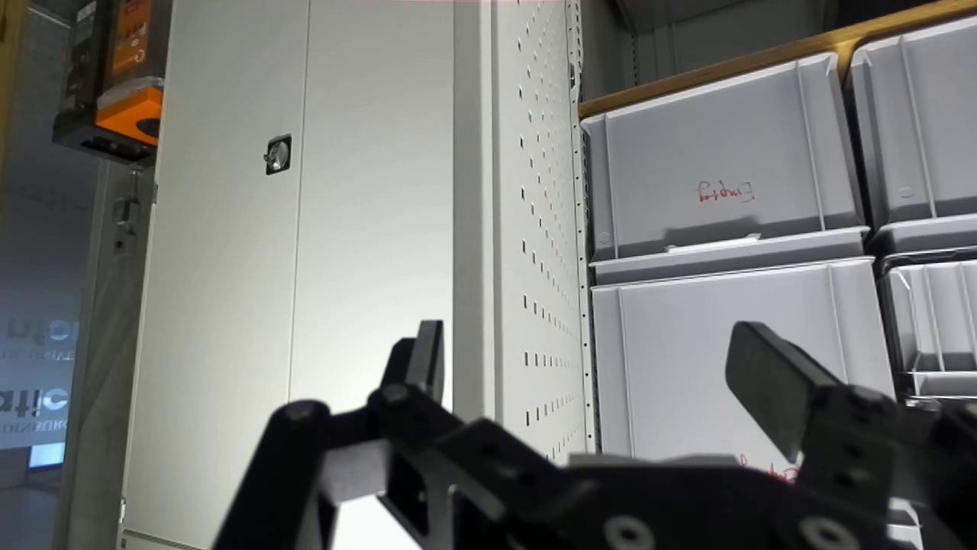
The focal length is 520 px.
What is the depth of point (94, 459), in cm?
208.3
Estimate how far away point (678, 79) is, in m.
0.866
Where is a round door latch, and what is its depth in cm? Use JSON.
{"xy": [279, 146], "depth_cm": 131.6}
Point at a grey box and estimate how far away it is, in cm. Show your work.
Pixel: (720, 163)
Edge pixels: (706, 85), (727, 238)
Apparent size = √((727 - 706)² + (238 - 85)²) = 154 px
Physical size ≈ 25.3 cm
Depth = focal length · physical size / apparent size = 520 · 25.3 / 154 = 85.4 cm
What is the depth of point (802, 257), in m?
0.746
